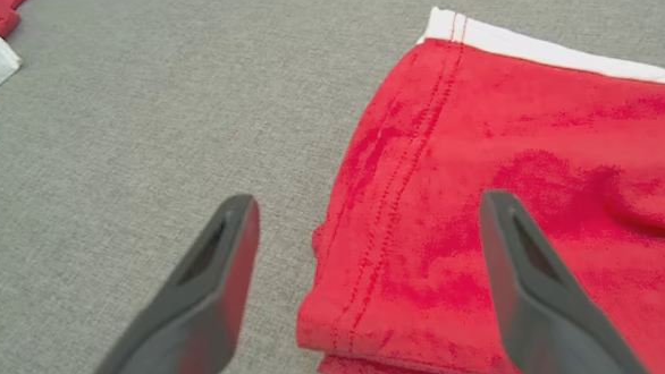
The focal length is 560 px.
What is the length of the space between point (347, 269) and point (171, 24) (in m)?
0.274

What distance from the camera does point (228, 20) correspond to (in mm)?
376

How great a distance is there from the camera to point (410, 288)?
0.581 feet

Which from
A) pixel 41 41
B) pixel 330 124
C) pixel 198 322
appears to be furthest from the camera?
pixel 41 41

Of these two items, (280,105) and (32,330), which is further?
(280,105)

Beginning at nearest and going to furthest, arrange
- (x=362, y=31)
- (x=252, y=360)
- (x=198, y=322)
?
(x=198, y=322) < (x=252, y=360) < (x=362, y=31)

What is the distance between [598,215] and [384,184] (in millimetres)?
72

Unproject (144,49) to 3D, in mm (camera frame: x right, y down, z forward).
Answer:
(-125, -92, 373)

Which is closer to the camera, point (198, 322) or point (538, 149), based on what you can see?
point (198, 322)

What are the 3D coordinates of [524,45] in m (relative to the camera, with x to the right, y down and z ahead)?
(0.081, -0.059, 0.231)

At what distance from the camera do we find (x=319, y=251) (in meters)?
0.195

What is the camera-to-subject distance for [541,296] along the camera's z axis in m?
0.081

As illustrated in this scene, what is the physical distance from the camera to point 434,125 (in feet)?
0.703

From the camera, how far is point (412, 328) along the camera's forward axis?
16.4 cm

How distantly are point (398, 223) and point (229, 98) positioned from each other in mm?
162

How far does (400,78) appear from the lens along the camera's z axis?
0.757 feet

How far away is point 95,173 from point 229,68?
9.7 cm

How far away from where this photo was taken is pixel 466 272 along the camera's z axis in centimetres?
18.0

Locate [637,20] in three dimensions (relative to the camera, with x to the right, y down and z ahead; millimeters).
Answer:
(169, -92, 302)

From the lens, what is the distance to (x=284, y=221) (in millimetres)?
250

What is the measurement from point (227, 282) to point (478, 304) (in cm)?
10.4

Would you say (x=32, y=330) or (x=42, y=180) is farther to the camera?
(x=42, y=180)

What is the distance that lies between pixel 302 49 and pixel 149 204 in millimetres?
129
